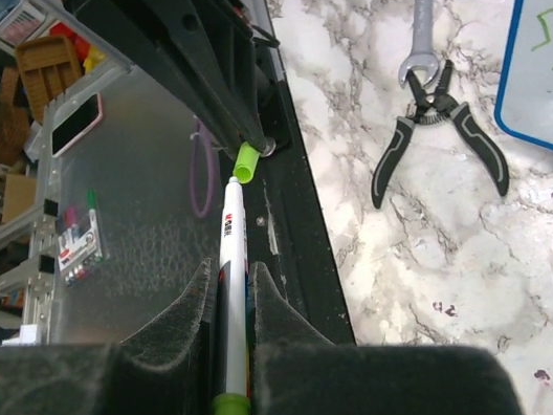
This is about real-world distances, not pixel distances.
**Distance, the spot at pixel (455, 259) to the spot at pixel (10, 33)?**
Close to 255.2 centimeters.

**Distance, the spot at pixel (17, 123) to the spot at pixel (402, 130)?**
Close to 230.8 centimeters.

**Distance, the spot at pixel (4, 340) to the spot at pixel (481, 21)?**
Close to 99.5 centimeters.

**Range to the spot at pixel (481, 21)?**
The spot at pixel (481, 21) sits about 45.1 centimeters away.

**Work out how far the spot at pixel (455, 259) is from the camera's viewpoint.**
Roughly 38.4 centimeters.

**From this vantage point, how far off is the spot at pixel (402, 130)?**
It's roughly 44.5 centimeters from the lens.

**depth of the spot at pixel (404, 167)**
44.0 centimeters.

